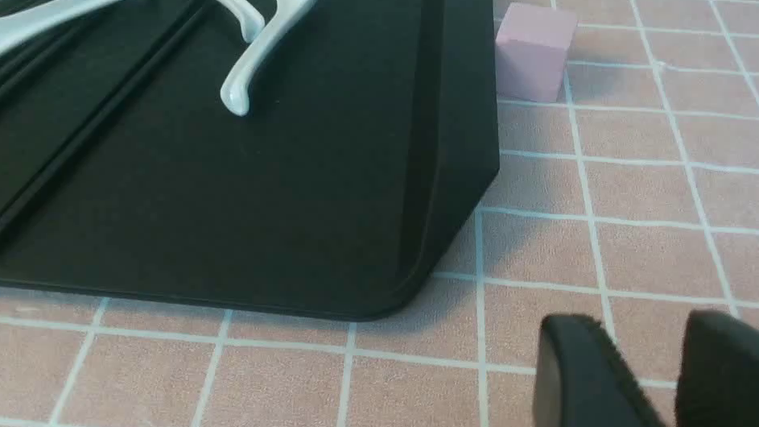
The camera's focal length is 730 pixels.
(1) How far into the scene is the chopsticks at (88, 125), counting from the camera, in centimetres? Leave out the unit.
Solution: 37
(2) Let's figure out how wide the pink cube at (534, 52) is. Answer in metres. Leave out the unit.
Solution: 0.04
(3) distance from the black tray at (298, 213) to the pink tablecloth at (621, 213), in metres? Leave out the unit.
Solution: 0.14
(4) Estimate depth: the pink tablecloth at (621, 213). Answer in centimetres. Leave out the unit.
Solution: 32
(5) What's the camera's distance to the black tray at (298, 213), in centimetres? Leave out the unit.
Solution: 33
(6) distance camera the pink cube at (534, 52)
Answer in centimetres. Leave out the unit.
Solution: 37
